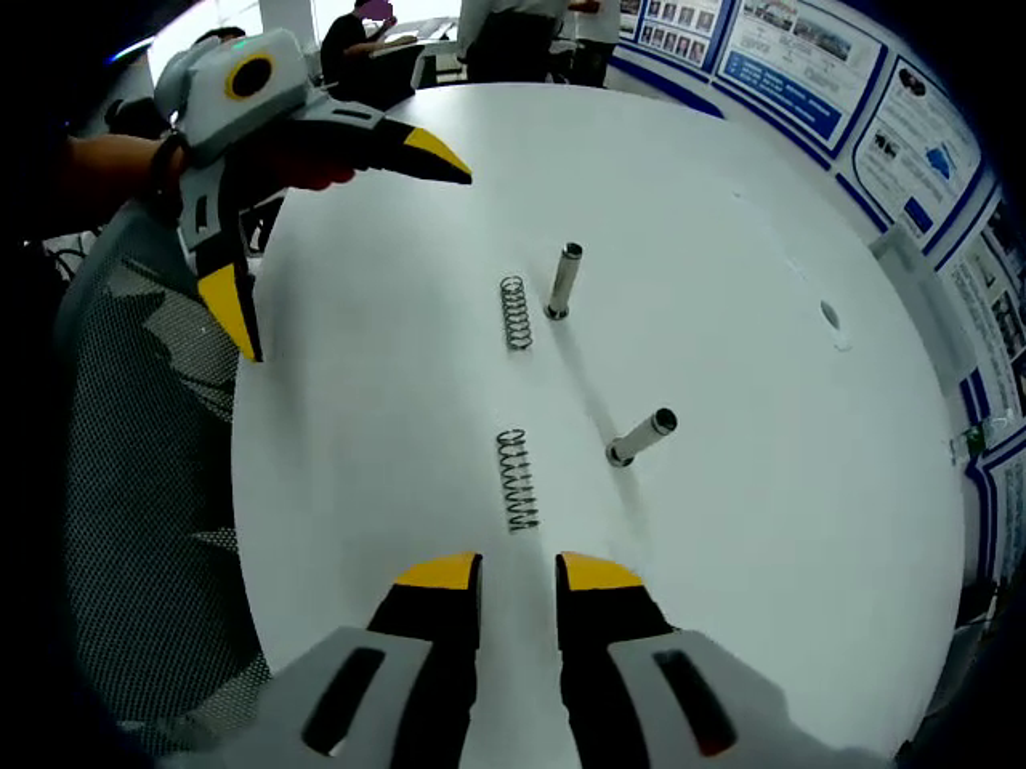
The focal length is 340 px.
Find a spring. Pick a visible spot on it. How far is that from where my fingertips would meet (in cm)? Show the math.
Where the fingertips would meet: at (529, 551), depth ≈ 12.5 cm
Spring: at (515, 465), depth ≈ 17.5 cm
Ahead = object depth - fingertip depth = 17.5 - 12.5 = 5.0 cm
Right of the fingertips ≈ -0.6 cm
Down from the fingertips ≈ -2.6 cm
Straight-line distance = √(ahead² + right² + down²) = √(5.0² + (-0.6)² + (-2.6)²) = 5.7 cm
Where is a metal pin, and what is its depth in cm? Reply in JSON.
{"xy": [557, 308], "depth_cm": 20.9}
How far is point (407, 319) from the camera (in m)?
0.207
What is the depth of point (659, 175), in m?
0.324
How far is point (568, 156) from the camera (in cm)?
31.7
